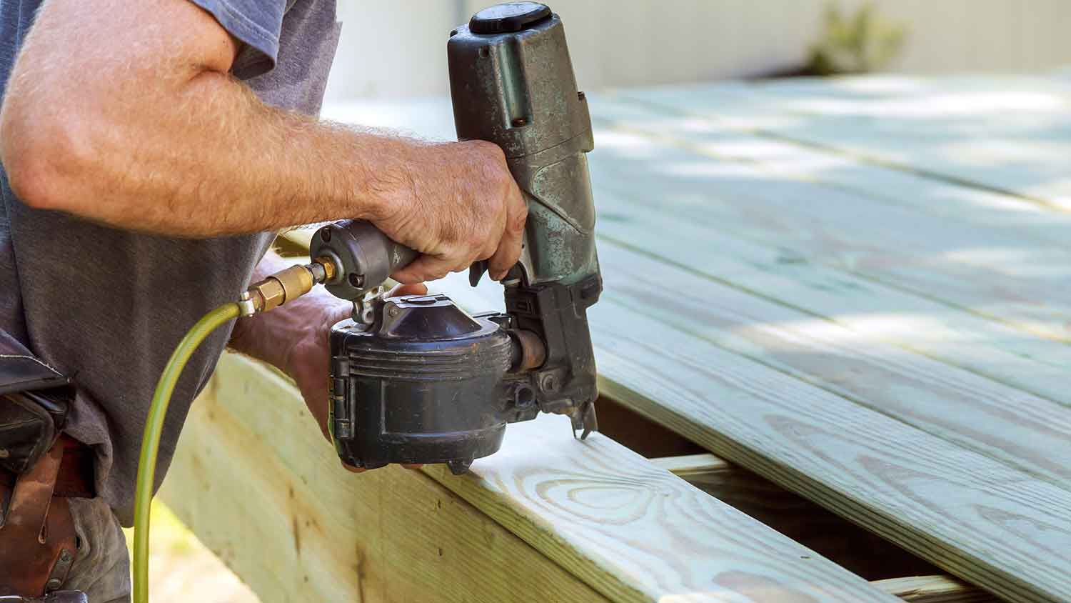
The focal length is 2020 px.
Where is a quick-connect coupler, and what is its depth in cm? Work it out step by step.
Pixel: (285, 286)
Endpoints: (240, 306), (334, 265)
Size in the image = √((334 - 240)² + (306 - 265)²) = 103 px
Real size ≈ 6.5 cm
Distance = focal length × real size / size in the image = 2020 × 6.5 / 103 = 127.5 cm
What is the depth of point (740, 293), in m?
1.887
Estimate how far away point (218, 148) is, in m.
1.174
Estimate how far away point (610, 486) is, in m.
1.377
